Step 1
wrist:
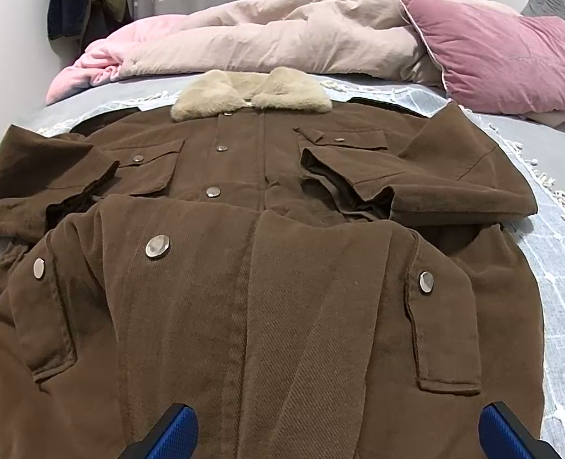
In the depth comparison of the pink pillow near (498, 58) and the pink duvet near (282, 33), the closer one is the pink pillow.
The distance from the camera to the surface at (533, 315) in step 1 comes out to twenty-one centimetres.
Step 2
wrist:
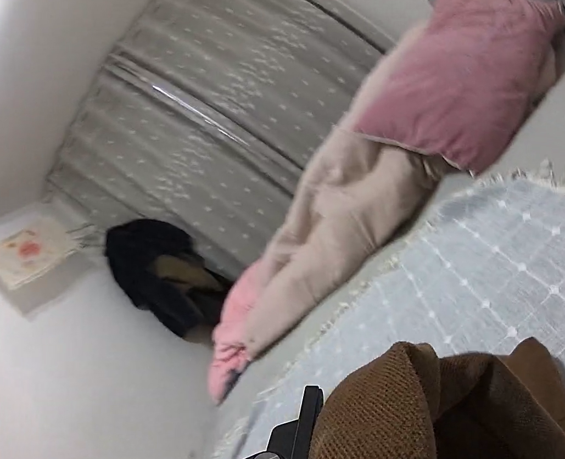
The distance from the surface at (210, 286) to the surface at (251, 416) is one hundred sixty-five centimetres.
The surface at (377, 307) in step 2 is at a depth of sixty-three centimetres.
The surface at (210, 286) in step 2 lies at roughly two hundred thirty-six centimetres from the camera.
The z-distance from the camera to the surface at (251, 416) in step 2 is seventy-six centimetres.
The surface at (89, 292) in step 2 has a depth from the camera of two hundred seven centimetres.
